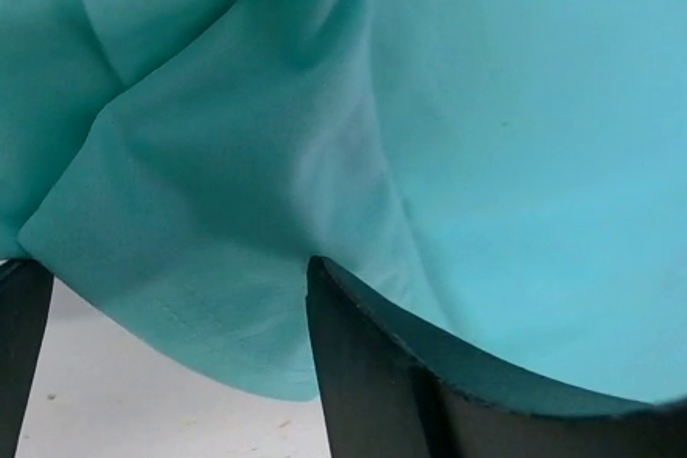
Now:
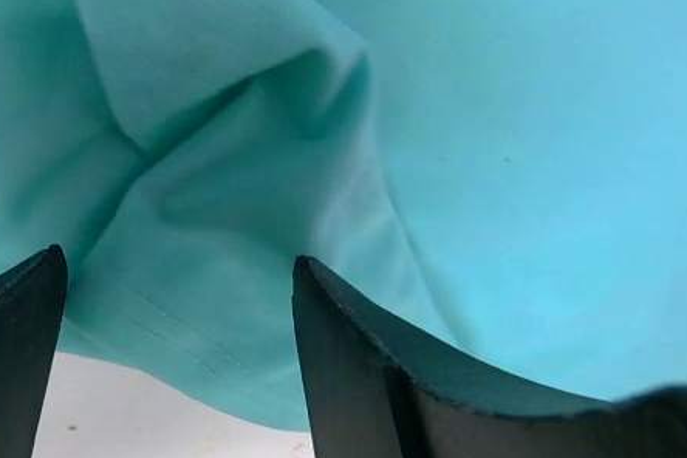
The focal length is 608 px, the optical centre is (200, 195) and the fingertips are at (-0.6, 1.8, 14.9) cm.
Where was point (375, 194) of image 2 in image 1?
[366, 141]
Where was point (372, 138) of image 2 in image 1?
[365, 71]
